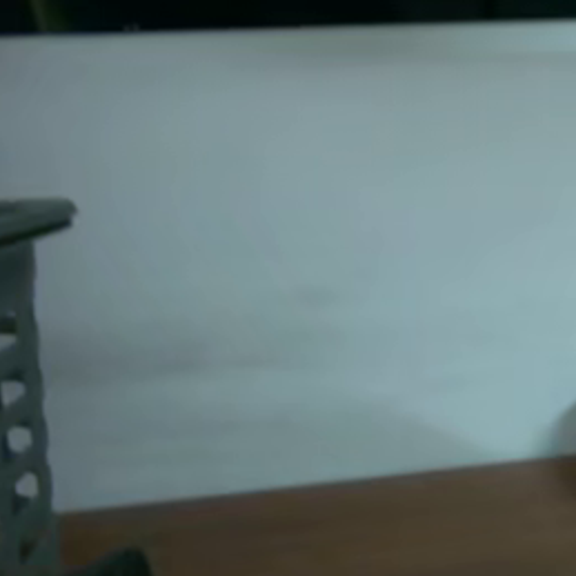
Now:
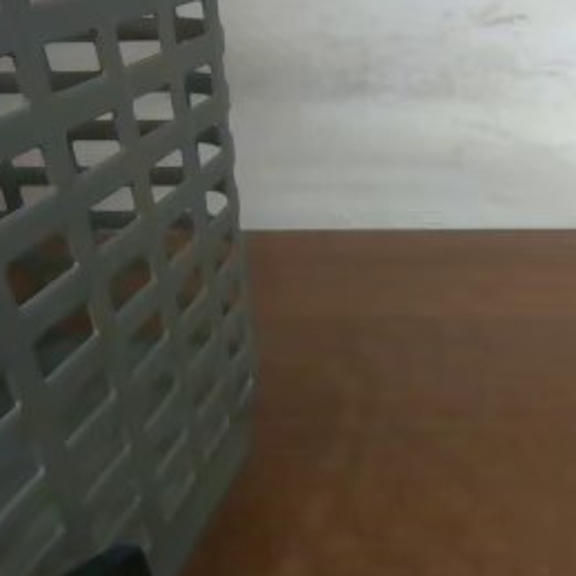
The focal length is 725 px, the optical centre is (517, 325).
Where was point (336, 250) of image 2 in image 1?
[164, 526]
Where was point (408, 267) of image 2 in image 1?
[239, 538]
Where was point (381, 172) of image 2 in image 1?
[209, 441]
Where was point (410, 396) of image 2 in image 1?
out of view
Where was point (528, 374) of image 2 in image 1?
out of view
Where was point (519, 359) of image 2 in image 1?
out of view
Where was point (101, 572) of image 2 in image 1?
on the gripper
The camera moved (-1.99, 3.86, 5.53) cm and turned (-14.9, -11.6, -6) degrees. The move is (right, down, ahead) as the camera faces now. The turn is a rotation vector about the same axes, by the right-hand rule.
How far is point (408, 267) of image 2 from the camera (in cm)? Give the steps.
Match in image 1: (239, 538)
Lens distortion: small
Without the rotation = (239, 538) rotated by (14.9, 11.6, 6) degrees = (395, 317)
Disparity in y = 317 − 267 = 50 px
Pixels from centre = 317 − 325 = -8 px
Depth = (focal length × move down − pixels from centre × move ahead) / disparity = (725 × 3.86 − (-8) × 5.53) / 50 = (2798.5 − (-44.24)) / 50 = 2842.74 / 50 = 56.9 cm
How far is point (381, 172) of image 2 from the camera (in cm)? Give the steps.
Match in image 1: (209, 441)
Lens distortion: small
Without the rotation = (209, 441) rotated by (14.9, 11.6, 6) degrees = (371, 226)
Disparity in y = 226 − 172 = 54 px
Pixels from centre = 226 − 325 = -99 px
Depth = (focal length × move down − pixels from centre × move ahead) / disparity = (725 × 3.86 − (-99) × 5.53) / 54 = (2798.5 − (-547.47)) / 54 = 3345.97 / 54 = 62.0 cm
